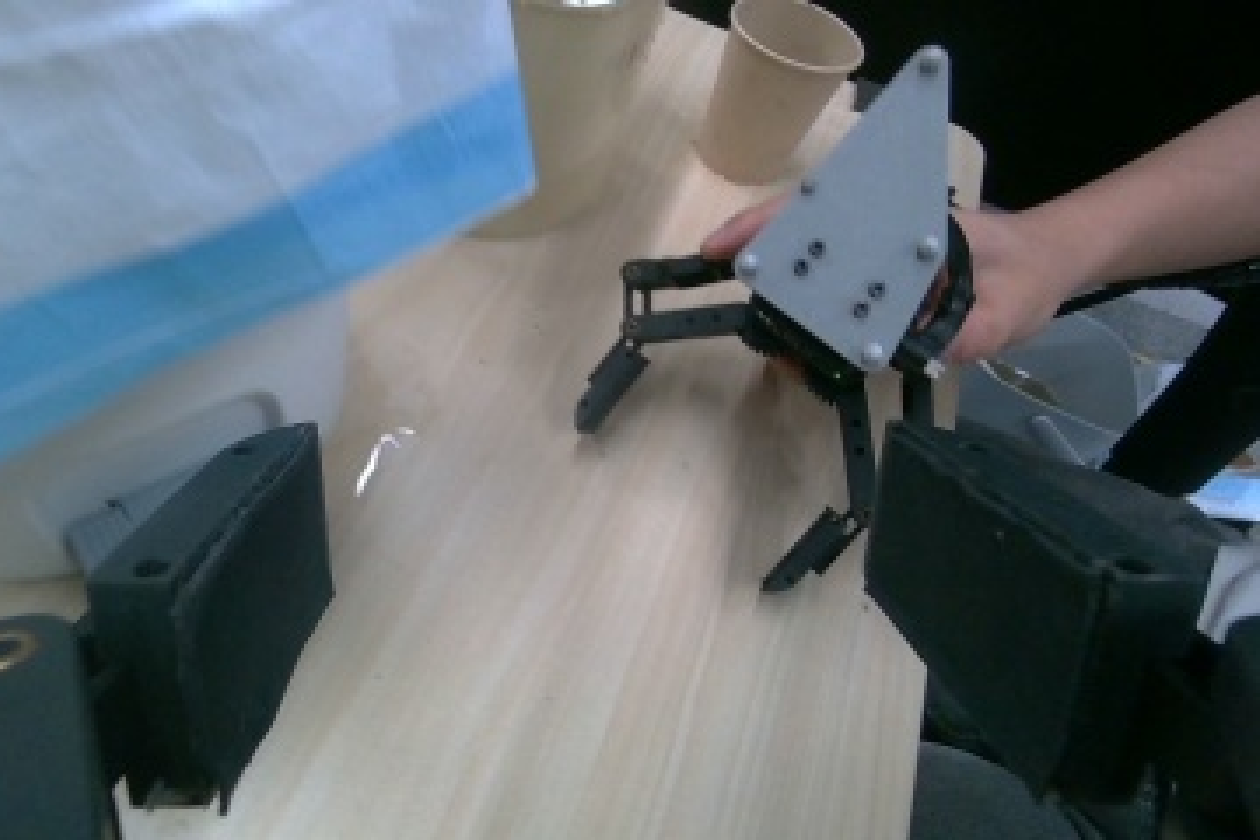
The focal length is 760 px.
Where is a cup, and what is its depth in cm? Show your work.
Pixel: (764, 117)
Edges: (718, 77), (822, 106)
Apparent size = √((822 − 718)² + (106 − 77)²) = 108 px
True size ≈ 5.8 cm
Distance = focal length × true size / apparent size = 760 × 5.8 / 108 = 40.8 cm
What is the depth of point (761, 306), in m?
0.278
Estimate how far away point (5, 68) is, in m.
0.098
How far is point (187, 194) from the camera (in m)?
0.115
